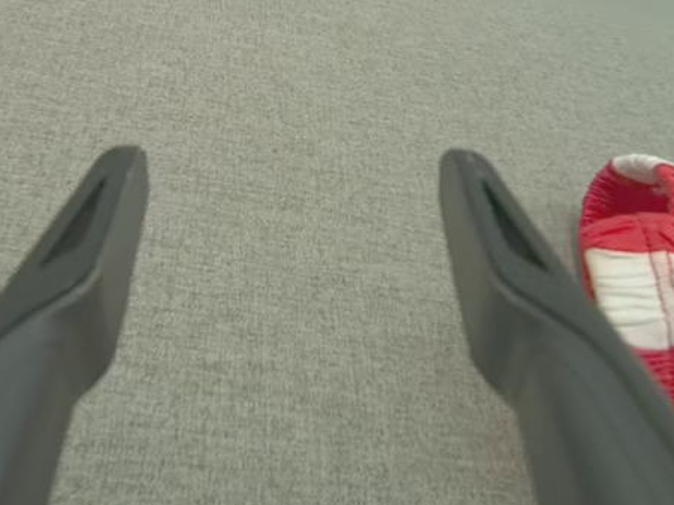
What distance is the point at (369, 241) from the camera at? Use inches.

about 9.2 inches

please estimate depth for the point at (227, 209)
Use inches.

about 8.8 inches

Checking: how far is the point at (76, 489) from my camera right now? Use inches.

about 6.5 inches

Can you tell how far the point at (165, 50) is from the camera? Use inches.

about 10.6 inches

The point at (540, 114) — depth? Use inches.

about 12.2 inches

